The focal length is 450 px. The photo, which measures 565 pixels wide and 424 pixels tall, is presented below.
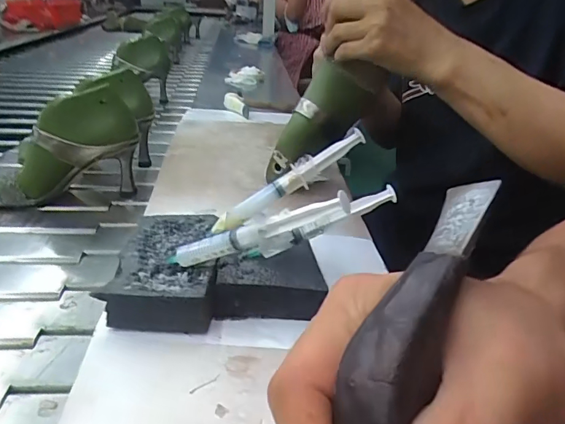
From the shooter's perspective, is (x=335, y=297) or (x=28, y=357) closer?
(x=335, y=297)

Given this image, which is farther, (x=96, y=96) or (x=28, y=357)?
(x=96, y=96)

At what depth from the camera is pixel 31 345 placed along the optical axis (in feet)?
1.299

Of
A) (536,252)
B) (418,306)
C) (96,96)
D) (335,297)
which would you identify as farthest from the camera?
(96,96)

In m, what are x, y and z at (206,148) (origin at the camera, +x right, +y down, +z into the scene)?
(-0.115, -0.096, 0.689)

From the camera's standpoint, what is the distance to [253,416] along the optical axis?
0.283 meters

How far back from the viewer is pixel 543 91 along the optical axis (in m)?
0.457

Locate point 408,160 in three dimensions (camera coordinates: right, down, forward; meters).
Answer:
(0.237, -0.096, 0.854)

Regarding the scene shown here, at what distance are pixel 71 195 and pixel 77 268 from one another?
0.214 metres

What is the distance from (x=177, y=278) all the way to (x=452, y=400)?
0.851 ft

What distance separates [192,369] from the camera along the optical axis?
1.024ft

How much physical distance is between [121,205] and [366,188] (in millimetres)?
512

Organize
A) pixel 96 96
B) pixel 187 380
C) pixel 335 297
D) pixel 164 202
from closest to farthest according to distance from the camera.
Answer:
pixel 335 297
pixel 187 380
pixel 164 202
pixel 96 96

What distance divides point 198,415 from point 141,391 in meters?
0.042

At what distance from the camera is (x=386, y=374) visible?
12.7cm

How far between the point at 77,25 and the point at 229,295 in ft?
7.929

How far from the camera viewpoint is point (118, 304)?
0.329 m

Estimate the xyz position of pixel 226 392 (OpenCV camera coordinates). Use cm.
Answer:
(-3.6, 11.8, 29.7)

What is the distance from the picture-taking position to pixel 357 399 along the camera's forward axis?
13.0cm

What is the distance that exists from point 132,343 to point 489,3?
2.145 feet

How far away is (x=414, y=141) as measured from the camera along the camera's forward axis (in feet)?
2.683

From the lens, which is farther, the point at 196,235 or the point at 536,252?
the point at 196,235

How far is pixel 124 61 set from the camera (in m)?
1.079
